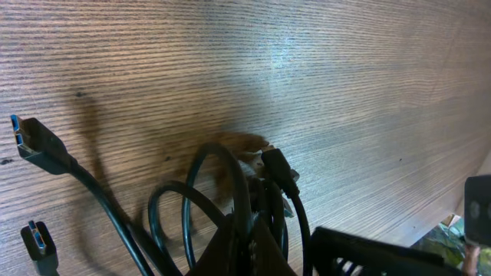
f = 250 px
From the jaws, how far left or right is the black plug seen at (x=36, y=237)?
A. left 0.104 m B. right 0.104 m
A
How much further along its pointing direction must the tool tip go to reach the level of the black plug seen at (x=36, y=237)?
0.018 m
